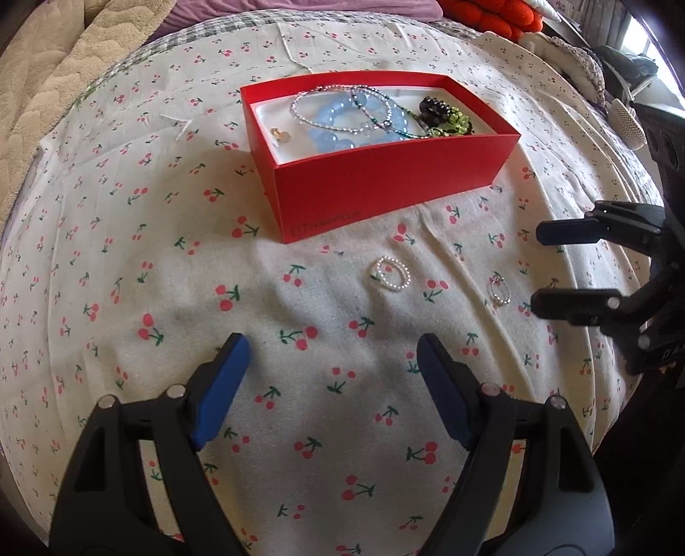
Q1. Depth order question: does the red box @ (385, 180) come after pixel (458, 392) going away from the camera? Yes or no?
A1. yes

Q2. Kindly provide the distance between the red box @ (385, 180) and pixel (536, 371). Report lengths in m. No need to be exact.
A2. Around 0.15 meters.

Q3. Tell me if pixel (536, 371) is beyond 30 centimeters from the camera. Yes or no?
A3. no

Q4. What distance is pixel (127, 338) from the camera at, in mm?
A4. The camera is 103 millimeters from pixel (127, 338).

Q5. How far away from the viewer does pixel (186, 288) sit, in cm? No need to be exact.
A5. Roughly 12 centimeters from the viewpoint.

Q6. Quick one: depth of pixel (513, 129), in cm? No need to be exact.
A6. The camera is 14 centimeters from pixel (513, 129).

